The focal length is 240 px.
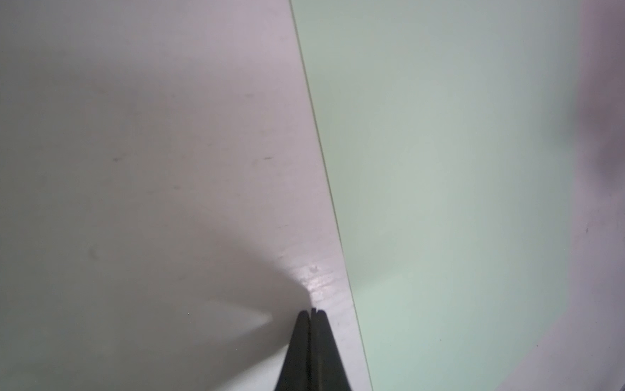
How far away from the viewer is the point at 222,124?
0.245 feet

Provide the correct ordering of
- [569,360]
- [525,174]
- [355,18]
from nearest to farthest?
[355,18], [525,174], [569,360]

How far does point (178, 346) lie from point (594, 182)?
1.034ft

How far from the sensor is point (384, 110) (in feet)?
0.320

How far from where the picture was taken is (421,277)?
0.123m

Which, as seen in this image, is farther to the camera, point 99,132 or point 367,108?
point 367,108

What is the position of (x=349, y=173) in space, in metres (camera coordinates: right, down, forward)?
(0.015, -0.009, 0.096)

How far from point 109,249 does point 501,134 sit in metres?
0.183

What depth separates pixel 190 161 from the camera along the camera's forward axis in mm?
73

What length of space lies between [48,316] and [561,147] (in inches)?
10.79

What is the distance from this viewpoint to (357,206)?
101mm

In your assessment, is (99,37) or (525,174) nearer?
(99,37)

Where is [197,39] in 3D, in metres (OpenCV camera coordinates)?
(-0.034, -0.043, 0.068)

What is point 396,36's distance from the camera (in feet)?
0.309

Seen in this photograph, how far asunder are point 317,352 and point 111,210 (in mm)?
71

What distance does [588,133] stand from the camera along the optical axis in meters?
0.181

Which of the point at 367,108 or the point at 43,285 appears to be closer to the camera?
the point at 43,285

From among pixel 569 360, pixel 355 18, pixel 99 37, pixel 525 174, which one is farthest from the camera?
pixel 569 360

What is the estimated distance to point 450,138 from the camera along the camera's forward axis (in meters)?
0.116

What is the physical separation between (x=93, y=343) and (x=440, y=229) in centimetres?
14.2

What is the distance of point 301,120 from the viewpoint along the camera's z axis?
0.085 m

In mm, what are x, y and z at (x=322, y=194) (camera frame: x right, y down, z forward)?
(4, 0, 93)

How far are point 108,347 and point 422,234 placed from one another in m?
0.126
